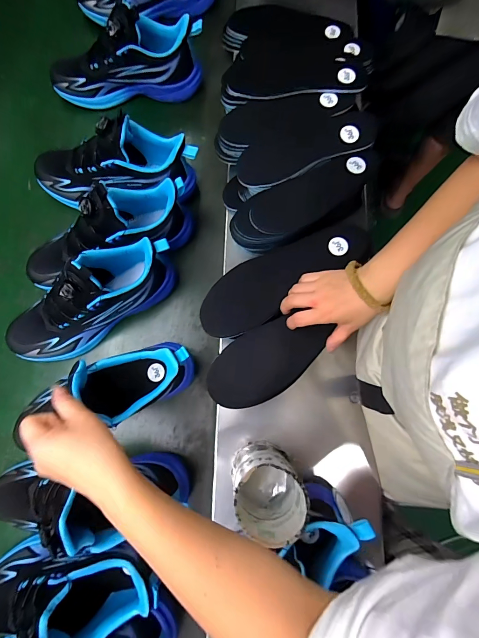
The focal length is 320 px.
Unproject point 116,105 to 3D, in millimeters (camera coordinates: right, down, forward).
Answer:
(-243, -419, 586)

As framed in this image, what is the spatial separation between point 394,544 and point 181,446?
1.204 feet

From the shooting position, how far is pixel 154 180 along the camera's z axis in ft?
1.635

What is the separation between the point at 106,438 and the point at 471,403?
0.876 ft

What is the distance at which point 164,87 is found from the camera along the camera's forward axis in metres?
0.569

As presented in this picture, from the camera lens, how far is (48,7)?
1.924 ft

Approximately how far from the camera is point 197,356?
529mm

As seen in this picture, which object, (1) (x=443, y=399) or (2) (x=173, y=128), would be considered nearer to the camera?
(1) (x=443, y=399)

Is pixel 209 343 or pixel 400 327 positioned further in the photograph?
pixel 209 343

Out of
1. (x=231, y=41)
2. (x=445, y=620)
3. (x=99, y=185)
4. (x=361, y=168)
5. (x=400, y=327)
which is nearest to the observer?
(x=445, y=620)

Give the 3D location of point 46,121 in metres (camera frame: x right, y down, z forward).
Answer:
(-0.421, -0.431, 0.637)

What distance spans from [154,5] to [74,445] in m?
0.795

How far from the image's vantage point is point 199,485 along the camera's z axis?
18.89 inches

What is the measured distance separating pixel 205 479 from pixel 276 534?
13.4 cm

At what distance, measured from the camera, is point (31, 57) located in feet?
1.974

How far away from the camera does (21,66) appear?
0.609 m

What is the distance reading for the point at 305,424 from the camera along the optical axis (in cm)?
65.5

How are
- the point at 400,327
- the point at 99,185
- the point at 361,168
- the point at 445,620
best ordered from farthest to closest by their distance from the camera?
the point at 361,168 > the point at 99,185 > the point at 400,327 > the point at 445,620

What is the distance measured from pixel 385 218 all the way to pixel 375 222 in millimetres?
38

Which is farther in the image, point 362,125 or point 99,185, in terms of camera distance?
point 362,125

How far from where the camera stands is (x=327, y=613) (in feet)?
0.737

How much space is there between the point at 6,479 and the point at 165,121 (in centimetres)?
69.1

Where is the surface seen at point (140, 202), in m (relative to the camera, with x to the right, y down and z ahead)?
(-0.161, -0.187, 0.486)
